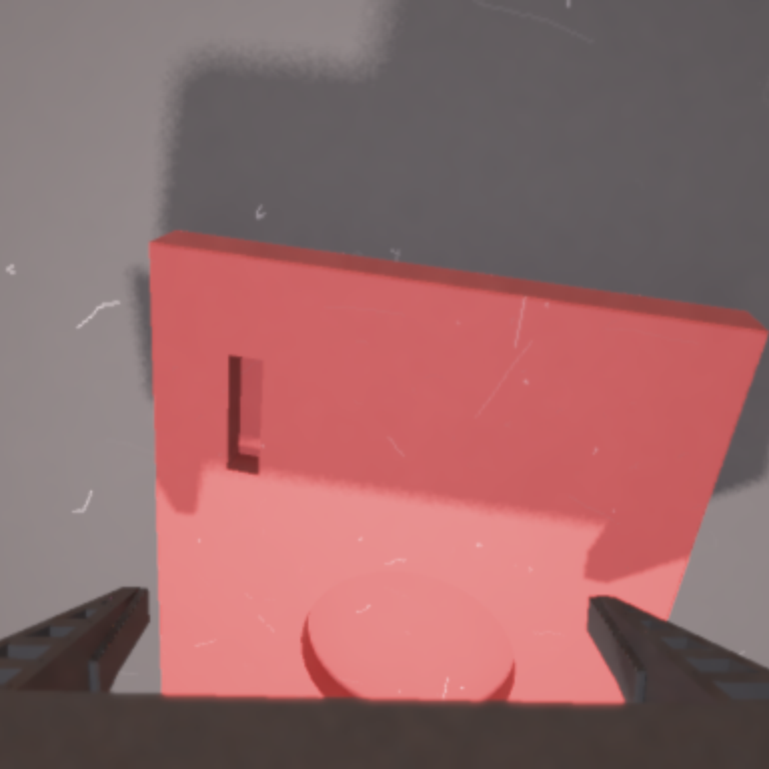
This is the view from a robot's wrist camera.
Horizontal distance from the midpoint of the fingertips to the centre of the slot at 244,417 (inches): 1.8
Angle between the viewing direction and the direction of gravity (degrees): 25
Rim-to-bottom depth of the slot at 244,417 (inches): 0.3
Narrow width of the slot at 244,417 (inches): 0.3
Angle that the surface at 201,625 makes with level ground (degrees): 0
